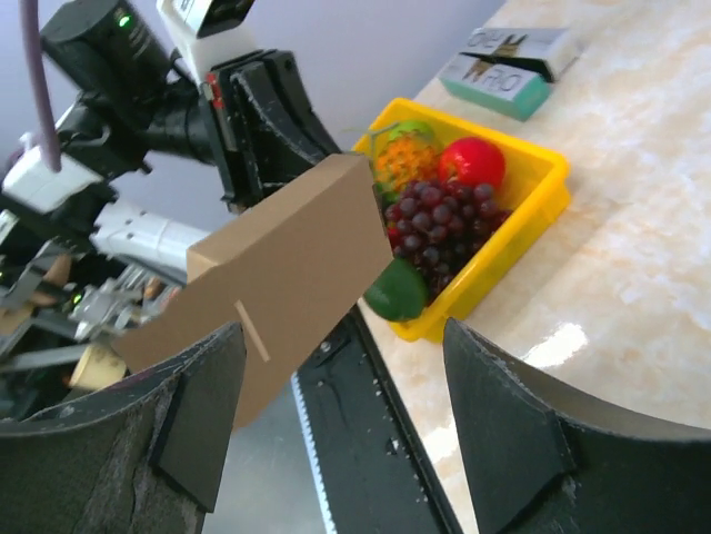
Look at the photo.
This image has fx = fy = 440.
Point [174, 394] — depth?

8.8 centimetres

whats closer to the camera the box at [279, 279] or point [652, 71]

the box at [279, 279]

What's the straight distance from point [312, 379] over to the box at [279, 279]?

40.6 centimetres

Along the viewing direction, how far away is point [160, 511]?

8.2 centimetres

Tell me the distance from the viewpoint to point [130, 268].

142.3 centimetres

i need the depth for point [562, 109]

54.0 centimetres

Which has the lower depth value, point [312, 379] or point [357, 465]?

point [357, 465]

How far is point [652, 71] to point [174, 394]?

58.7 centimetres

